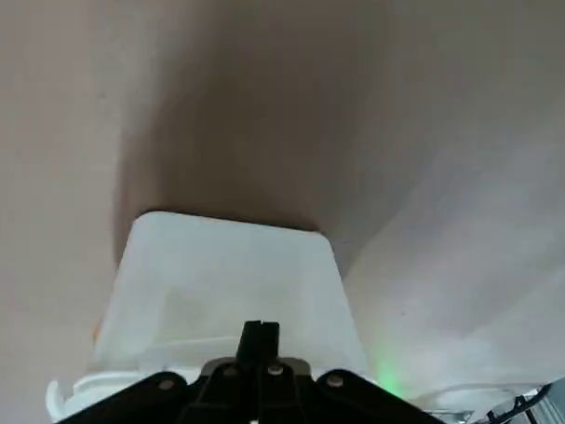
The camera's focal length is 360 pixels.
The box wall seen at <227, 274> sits 200 mm from the camera.
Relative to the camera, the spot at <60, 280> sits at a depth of 269 mm.
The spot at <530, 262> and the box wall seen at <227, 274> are 269 mm apart.
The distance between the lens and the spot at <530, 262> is 310 mm.
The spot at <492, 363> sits 518 mm from the camera.
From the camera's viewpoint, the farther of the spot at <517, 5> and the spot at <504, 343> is the spot at <504, 343>.
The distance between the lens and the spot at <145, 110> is 172 mm.
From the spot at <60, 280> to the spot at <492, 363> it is 559 mm.
